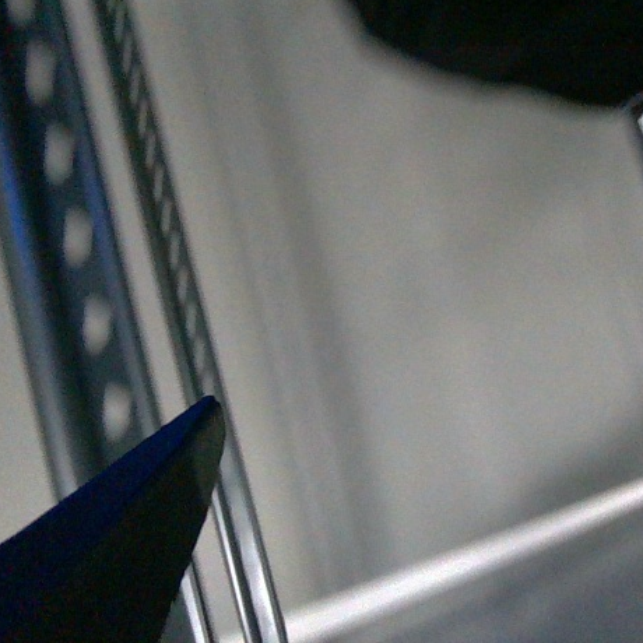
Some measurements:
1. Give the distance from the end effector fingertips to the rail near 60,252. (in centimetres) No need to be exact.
~28 centimeters.
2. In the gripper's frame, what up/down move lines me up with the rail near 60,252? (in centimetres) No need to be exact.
Down 5 centimeters.
